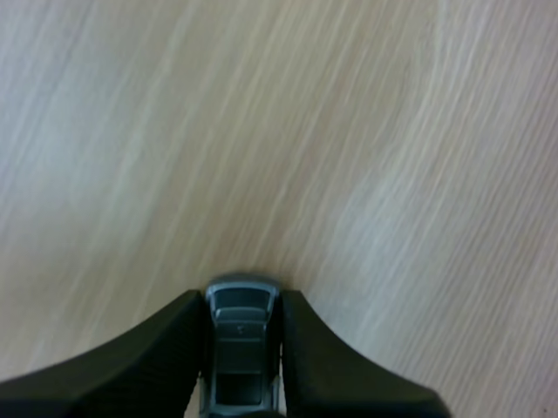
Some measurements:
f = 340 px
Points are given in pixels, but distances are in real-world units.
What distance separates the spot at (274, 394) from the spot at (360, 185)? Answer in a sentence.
The distance is about 0.071 meters.
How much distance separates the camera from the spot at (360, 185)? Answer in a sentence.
The camera is 0.113 meters from the spot at (360, 185).
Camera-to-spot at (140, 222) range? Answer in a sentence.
I'd estimate 0.106 meters.
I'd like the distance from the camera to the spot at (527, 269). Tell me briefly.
0.125 meters from the camera.
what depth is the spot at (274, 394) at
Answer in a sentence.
The depth is 0.099 meters.
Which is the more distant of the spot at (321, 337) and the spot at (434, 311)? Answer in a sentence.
That would be the spot at (434, 311).
